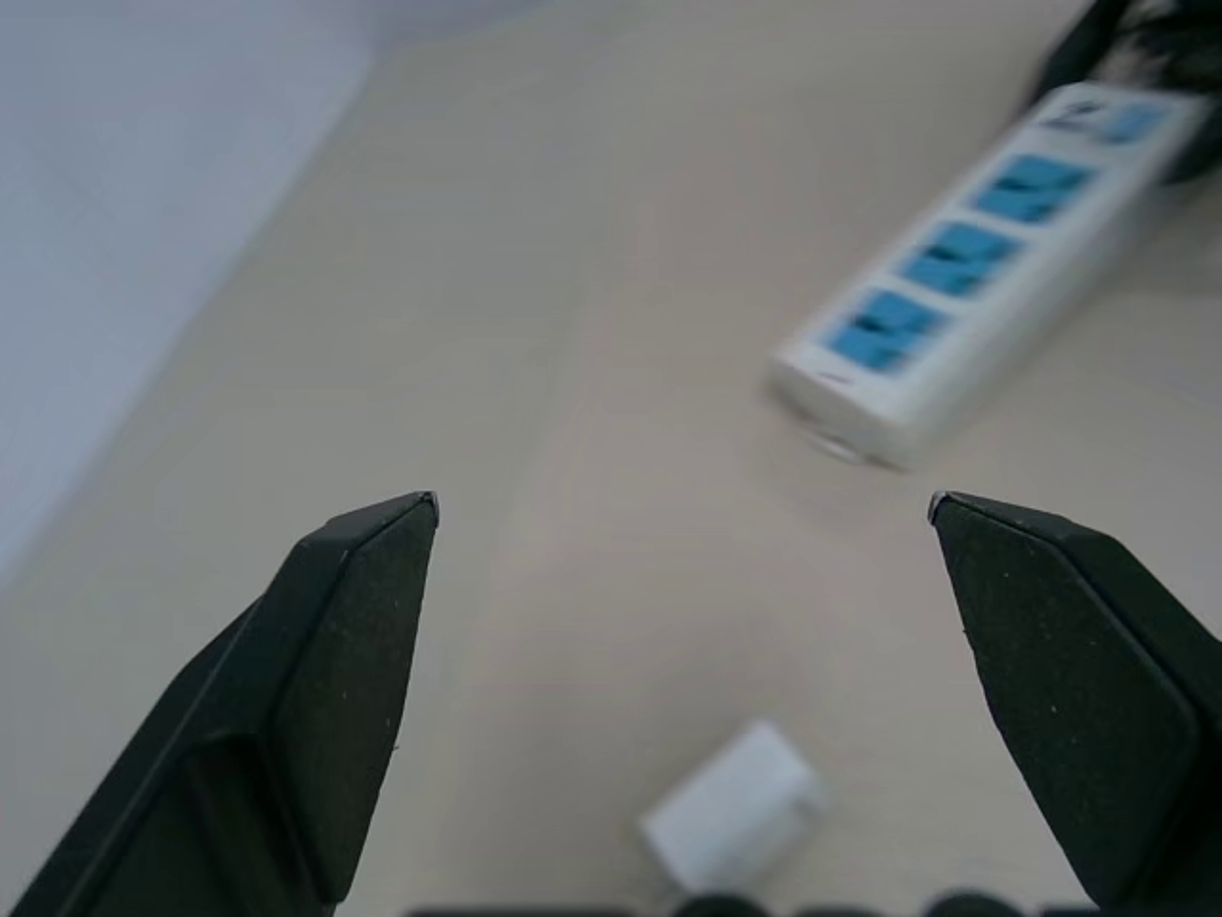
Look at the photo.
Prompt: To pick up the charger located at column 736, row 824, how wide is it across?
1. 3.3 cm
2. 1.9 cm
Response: 1

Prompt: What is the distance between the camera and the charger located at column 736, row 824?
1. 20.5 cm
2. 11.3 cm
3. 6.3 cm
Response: 1

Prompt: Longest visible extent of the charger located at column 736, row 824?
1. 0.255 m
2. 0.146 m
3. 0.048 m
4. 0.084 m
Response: 3

